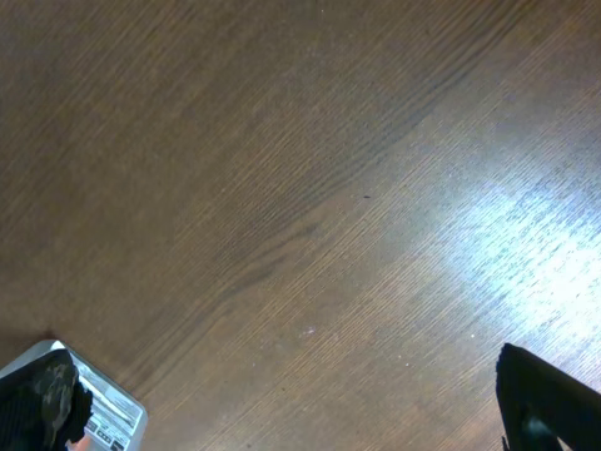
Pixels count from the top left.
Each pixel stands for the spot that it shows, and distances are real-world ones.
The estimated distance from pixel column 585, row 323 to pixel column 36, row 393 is 40.5 centimetres.
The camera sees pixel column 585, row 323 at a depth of 35.4 centimetres.
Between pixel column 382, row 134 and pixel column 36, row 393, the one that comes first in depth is pixel column 36, row 393.
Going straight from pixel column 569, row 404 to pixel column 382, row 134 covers 26.0 centimetres.
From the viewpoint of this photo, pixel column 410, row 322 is 34.2 centimetres away.
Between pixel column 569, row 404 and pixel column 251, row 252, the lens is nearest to pixel column 569, row 404.
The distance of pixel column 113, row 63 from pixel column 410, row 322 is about 30.6 centimetres.
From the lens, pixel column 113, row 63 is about 28.6 centimetres away.
